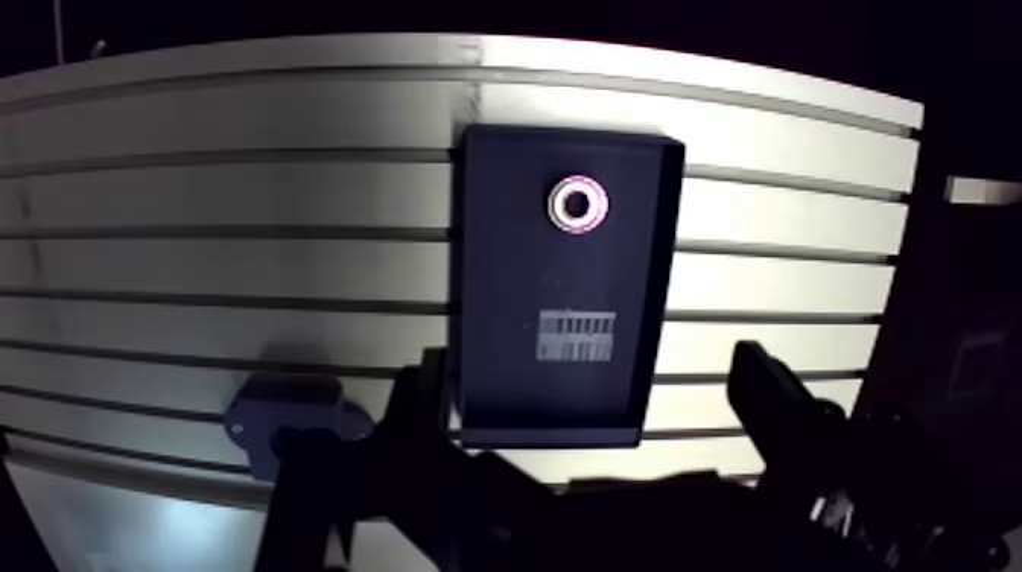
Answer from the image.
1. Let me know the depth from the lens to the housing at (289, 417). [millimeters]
I'd estimate 382 mm.
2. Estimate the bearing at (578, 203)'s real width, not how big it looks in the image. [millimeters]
I'd say 35 mm.
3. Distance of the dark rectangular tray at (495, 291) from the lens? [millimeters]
369 mm from the camera.
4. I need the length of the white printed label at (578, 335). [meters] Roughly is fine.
0.05 m end to end.
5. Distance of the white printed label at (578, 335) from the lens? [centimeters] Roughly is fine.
It's about 38 cm away.
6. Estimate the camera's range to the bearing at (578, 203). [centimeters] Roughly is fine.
The depth is 34 cm.
